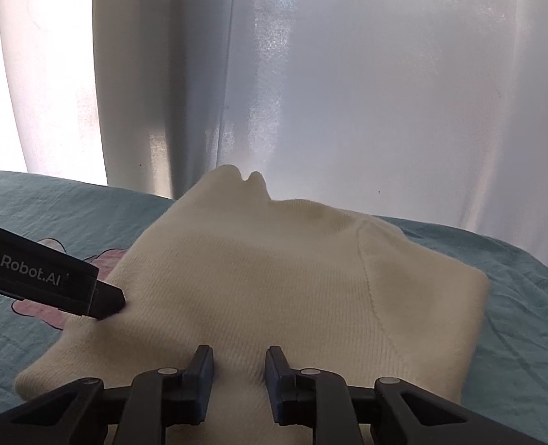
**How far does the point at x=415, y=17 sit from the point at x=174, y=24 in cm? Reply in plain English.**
The point at x=174, y=24 and the point at x=415, y=17 are 26.8 centimetres apart.

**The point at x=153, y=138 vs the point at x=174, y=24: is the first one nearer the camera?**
no

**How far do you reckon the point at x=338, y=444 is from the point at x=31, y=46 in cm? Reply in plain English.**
Straight-line distance, the point at x=338, y=444 to the point at x=31, y=46: 56.4 centimetres.

